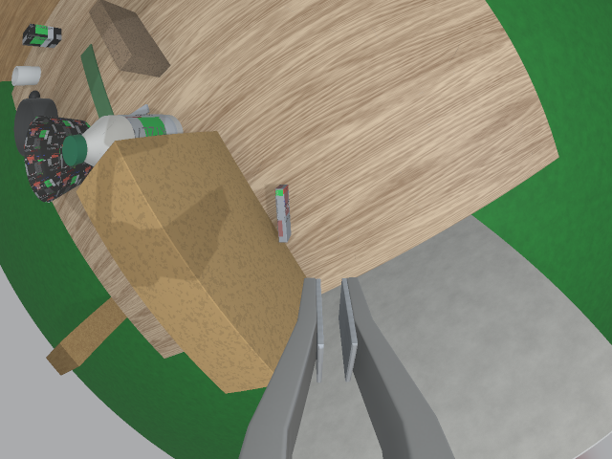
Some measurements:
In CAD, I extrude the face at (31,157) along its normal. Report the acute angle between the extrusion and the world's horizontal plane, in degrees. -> 8
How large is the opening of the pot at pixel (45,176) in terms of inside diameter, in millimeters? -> 146
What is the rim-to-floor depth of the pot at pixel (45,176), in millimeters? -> 90
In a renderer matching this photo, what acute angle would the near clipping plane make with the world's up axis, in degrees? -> 68
